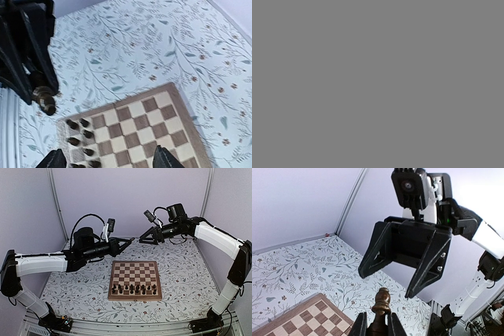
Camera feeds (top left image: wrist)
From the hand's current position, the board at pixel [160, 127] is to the right.
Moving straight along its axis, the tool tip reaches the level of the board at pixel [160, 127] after 0.193 metres.
